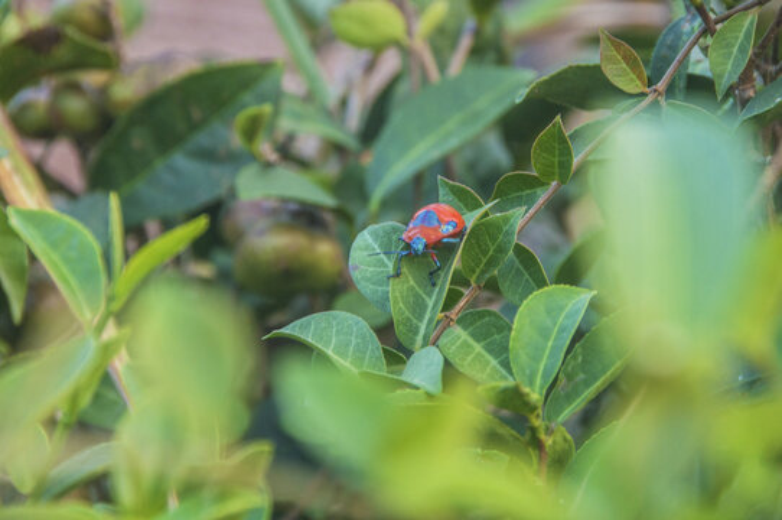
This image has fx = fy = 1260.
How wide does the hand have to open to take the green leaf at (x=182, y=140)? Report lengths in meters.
0.035 m.
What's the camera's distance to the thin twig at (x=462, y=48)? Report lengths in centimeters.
40.6 cm.
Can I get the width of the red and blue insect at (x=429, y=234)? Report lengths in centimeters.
1.2 cm.
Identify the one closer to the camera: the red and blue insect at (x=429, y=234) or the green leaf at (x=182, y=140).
The red and blue insect.
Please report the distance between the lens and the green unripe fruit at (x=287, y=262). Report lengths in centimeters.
33.7 cm.
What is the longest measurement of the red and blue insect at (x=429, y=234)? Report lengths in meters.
0.019 m.
